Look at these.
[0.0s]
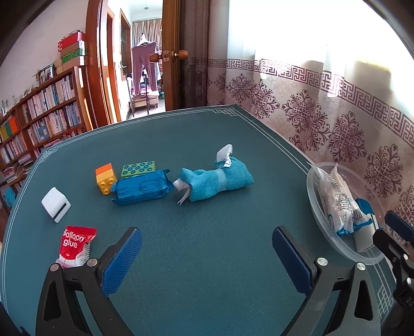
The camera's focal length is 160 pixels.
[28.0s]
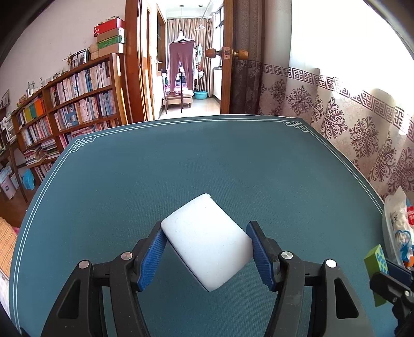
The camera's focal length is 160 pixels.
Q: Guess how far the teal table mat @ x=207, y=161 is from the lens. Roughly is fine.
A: about 11 in
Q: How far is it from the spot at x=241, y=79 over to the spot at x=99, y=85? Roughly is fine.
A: about 42 in
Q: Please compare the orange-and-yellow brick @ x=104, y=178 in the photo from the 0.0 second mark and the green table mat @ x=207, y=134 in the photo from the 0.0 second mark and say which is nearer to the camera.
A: the orange-and-yellow brick
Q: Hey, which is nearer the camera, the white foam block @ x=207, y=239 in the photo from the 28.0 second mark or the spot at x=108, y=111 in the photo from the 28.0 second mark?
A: the white foam block @ x=207, y=239 in the photo from the 28.0 second mark
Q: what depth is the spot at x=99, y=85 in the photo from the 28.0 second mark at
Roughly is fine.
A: about 34 in
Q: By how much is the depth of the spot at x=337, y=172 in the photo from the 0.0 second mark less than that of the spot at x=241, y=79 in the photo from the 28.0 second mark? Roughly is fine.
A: 24 in
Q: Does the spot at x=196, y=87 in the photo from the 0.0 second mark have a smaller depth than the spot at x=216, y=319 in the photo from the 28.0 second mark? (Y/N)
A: N
